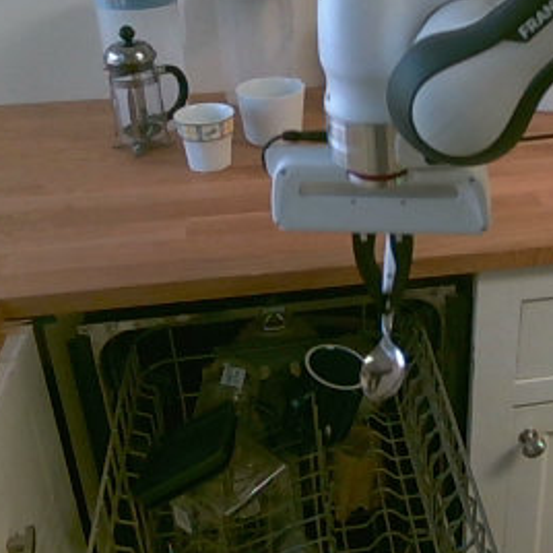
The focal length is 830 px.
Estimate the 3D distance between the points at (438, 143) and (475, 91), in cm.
4.6
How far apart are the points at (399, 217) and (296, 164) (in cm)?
10.5
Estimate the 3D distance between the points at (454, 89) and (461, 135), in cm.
3.3
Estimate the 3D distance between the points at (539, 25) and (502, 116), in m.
0.066
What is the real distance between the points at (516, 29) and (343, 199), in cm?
27.0
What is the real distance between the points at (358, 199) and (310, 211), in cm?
4.7
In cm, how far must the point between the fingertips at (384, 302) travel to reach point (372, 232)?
9.2
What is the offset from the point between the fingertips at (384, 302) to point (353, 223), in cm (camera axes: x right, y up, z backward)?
-2.7, 8.1, 6.5
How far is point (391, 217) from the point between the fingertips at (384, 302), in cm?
11.5
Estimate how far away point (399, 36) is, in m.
0.647
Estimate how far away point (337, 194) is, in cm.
74.7
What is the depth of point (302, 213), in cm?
76.1
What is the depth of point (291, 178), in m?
0.743
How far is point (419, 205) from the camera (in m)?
0.742
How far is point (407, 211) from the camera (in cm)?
74.7
